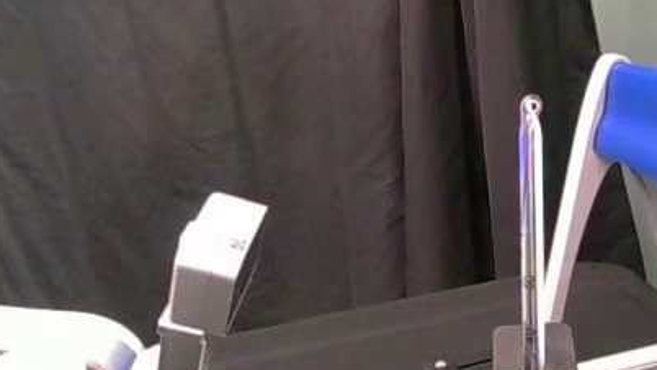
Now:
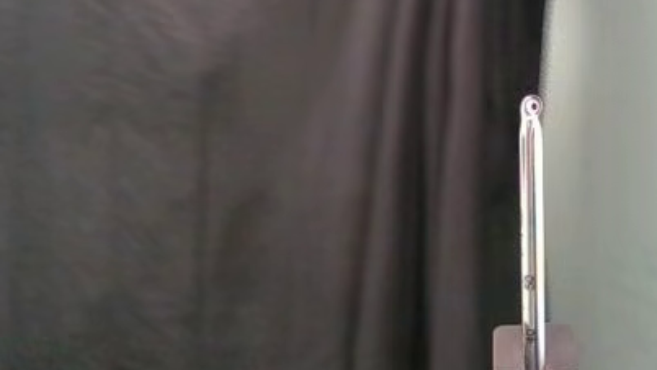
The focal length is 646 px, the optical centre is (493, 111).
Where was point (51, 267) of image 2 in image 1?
[89, 99]
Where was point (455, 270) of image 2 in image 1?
[494, 32]
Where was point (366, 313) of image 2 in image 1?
[408, 100]
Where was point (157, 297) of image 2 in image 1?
[198, 116]
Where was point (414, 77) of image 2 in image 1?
out of view
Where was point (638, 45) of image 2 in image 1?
out of view
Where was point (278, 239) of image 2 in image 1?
[308, 42]
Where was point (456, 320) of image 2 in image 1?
[502, 85]
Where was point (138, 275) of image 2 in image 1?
[174, 97]
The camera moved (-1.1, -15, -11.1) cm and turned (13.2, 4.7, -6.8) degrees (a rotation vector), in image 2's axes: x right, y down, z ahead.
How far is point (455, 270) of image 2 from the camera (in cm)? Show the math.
Same point in image 1: (494, 32)
Lens distortion: small
Corrected for the turn = (494, 32) rotated by (-13.2, -4.7, 6.8) degrees = (441, 179)
Disparity in y = 179 − 270 = -91 px
Pixels from centre = 179 − 111 = 68 px
Depth = (focal length × move down − pixels from centre × move ahead) / disparity = (646 × (-15) − 68 × (-11.1)) / (-91) = (-9690 − (-754.8)) / (-91) = -8935.2 / (-91) = 98.2 cm
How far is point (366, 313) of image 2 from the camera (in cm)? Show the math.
Same point in image 1: (408, 100)
Lens distortion: small
Corrected for the turn = (408, 100) rotated by (-13.2, -4.7, 6.8) degrees = (344, 238)
Disparity in y = 238 − 313 = -75 px
Pixels from centre = 238 − 111 = 127 px
Depth = (focal length × move down − pixels from centre × move ahead) / disparity = (646 × (-15) − 127 × (-11.1)) / (-75) = (-9690 − (-1409.7)) / (-75) = -8280.3 / (-75) = 110.4 cm
